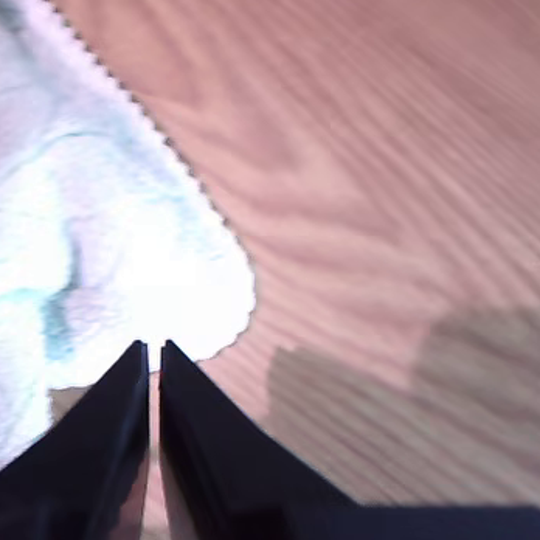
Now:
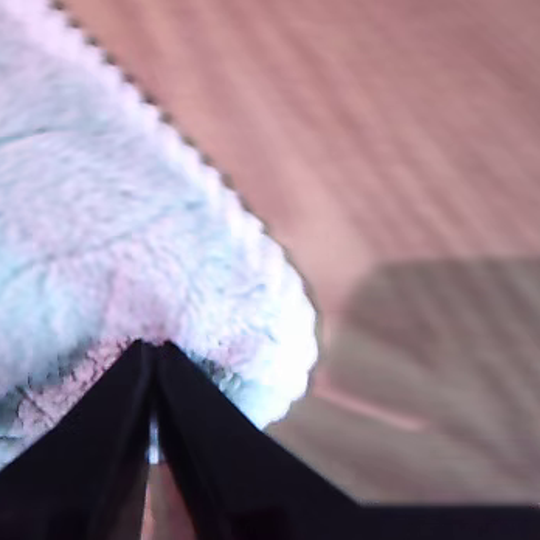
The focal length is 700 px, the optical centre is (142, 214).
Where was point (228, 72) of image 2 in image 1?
[242, 73]
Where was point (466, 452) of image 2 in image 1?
[428, 295]
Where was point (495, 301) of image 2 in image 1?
[435, 198]
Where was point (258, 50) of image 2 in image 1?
[260, 57]
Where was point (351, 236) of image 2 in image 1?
[337, 169]
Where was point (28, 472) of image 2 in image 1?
on the gripper
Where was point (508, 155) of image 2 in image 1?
[431, 107]
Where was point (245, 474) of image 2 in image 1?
on the gripper
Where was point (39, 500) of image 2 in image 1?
on the gripper
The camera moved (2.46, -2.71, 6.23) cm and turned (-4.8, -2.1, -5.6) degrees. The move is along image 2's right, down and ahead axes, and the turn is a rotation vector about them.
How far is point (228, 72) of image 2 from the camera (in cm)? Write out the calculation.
Match in image 1: (242, 73)
Lens distortion: small
Corrected for the turn = (242, 73) rotated by (4.8, 2.1, 5.6) degrees = (287, 22)
Disparity in x = 287 - 228 = 59 px
Pixels from centre = 287 - 142 = 145 px
Depth = (focal length × move right - pixels from centre × move ahead) / disparity = (700 × 2.46 - 145 × 6.23) / 59 = (1722 - 903.35) / 59 = 818.65 / 59 = 13.9 cm
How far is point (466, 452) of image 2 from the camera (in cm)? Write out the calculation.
Match in image 1: (428, 295)
Lens distortion: small
Corrected for the turn = (428, 295) rotated by (4.8, 2.1, 5.6) degrees = (449, 266)
Disparity in y = 266 - 452 = -186 px
Pixels from centre = 266 - 214 = 52 px
Depth = (focal length × move down - pixels from centre × move ahead) / disparity = (700 × (-2.71) - 52 × 6.23) / (-186) = (-1897 - 323.96) / (-186) = -2220.96 / (-186) = 11.9 cm
